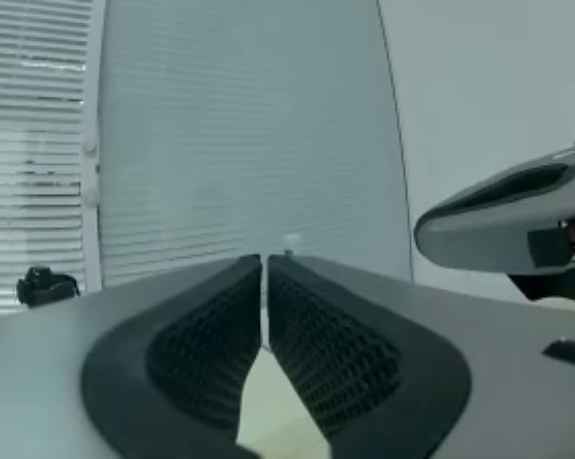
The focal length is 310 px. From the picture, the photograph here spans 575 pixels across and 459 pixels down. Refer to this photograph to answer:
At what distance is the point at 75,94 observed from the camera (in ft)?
1.801

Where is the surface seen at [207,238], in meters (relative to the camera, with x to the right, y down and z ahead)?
(-0.199, 0.029, 0.799)

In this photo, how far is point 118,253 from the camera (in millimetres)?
670

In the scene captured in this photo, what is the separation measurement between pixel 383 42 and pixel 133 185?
1184mm

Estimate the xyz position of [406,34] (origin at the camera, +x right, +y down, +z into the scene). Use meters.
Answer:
(0.565, -0.835, 1.169)

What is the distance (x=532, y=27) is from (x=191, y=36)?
1.210 m

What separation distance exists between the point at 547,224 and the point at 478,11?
1.338m

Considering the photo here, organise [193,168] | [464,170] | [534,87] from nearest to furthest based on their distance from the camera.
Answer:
[193,168] < [534,87] < [464,170]

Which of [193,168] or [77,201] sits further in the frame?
[193,168]

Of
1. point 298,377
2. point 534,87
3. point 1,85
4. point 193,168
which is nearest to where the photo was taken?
point 298,377

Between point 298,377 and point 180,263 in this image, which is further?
point 180,263

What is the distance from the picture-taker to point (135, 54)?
2.011ft

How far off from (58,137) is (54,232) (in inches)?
7.97

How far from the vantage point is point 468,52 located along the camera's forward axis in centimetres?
101.1

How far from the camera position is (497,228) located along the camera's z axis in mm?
126

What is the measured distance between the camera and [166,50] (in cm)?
65.7

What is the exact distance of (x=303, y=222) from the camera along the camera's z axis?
979 mm

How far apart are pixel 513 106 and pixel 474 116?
15.4cm

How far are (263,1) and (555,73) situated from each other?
1.071 m

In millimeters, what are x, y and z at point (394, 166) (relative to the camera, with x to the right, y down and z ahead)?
(440, -240, 1250)

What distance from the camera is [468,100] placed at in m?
1.064

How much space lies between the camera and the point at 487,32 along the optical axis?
937mm

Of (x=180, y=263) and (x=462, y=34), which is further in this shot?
(x=462, y=34)
